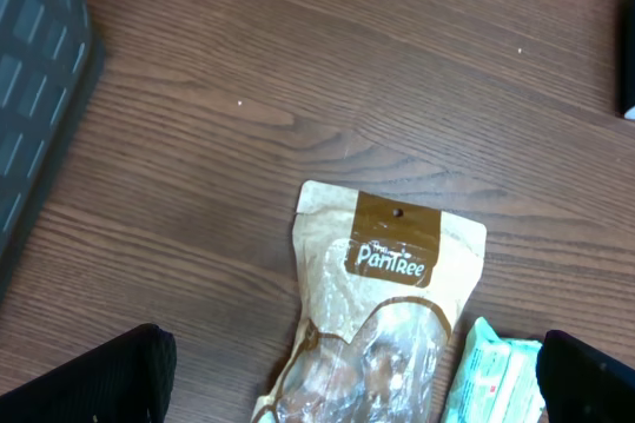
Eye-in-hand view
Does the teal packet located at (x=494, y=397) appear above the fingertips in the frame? no
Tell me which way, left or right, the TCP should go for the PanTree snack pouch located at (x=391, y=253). right
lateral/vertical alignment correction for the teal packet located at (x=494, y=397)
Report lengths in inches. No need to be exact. 4 to the right; 7 down
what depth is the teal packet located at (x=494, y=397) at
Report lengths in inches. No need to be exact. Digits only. 11
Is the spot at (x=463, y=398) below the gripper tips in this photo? yes
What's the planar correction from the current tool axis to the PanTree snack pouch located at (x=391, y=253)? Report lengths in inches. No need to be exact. 1 to the right; 3 down
